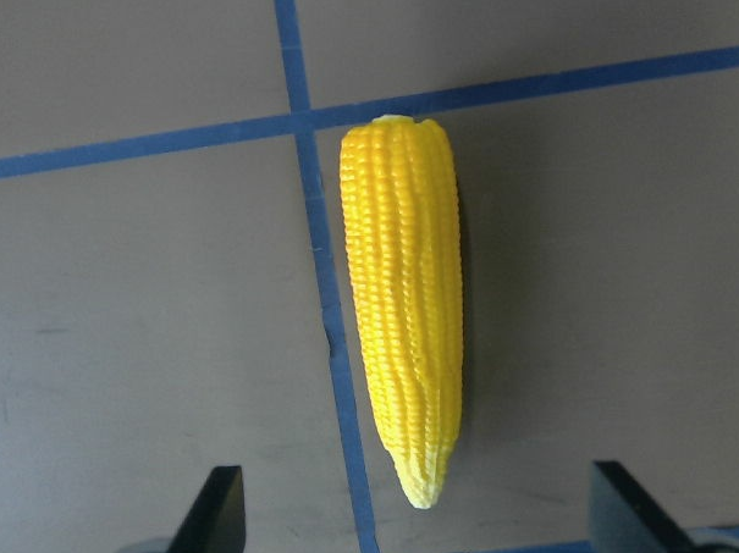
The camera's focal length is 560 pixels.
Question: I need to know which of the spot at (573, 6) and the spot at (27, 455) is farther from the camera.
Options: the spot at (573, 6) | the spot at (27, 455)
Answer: the spot at (27, 455)

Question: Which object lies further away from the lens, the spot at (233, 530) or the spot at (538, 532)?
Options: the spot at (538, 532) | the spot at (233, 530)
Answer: the spot at (538, 532)

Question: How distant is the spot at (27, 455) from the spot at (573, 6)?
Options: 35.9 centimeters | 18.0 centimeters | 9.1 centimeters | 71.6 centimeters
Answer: 35.9 centimeters

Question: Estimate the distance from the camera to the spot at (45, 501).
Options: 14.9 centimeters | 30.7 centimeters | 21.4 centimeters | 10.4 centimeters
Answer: 30.7 centimeters

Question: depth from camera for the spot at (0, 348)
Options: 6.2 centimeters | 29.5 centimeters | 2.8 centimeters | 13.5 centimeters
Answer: 29.5 centimeters

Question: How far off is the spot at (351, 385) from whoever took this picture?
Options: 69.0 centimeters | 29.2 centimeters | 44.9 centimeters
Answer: 29.2 centimeters

